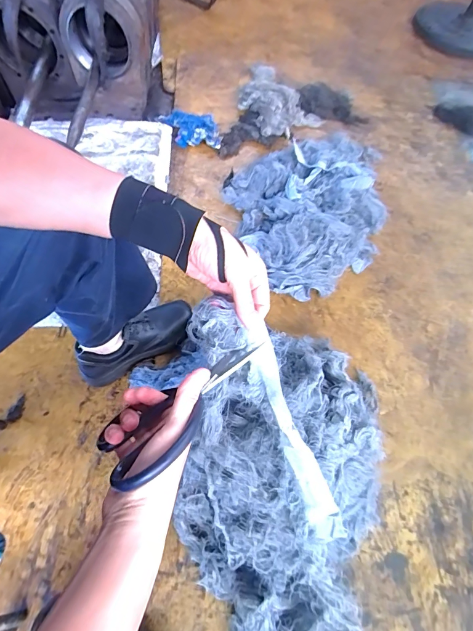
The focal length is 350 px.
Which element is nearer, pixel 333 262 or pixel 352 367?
pixel 352 367

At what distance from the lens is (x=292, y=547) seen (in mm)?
535

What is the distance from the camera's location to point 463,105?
1.22m

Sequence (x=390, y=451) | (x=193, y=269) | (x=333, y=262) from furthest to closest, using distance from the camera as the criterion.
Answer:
(x=333, y=262)
(x=390, y=451)
(x=193, y=269)

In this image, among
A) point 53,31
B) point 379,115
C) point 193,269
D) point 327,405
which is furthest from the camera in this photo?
point 379,115

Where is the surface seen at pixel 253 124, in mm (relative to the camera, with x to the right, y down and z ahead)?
(54, -611, 1115)

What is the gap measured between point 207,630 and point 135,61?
139.4cm

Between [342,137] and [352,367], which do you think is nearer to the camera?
[352,367]

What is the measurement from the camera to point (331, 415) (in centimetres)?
57.9

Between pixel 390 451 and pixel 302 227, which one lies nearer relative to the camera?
pixel 390 451

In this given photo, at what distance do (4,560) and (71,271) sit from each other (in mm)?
521

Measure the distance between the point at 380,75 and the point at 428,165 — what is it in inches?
16.18

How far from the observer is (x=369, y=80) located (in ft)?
4.11

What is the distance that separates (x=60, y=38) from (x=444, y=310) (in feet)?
4.31

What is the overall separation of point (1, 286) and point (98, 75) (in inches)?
37.84

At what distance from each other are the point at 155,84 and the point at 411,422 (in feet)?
4.56

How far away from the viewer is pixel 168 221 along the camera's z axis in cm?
32.5

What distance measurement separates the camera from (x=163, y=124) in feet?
3.69

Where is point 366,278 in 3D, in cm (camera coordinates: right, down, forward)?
(33.7, -9.5, 90.8)

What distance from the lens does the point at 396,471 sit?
70.1 centimetres

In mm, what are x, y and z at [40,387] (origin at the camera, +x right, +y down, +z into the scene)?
(-410, 150, 732)

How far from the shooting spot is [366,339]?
82.9 cm

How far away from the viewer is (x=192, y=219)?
0.33m
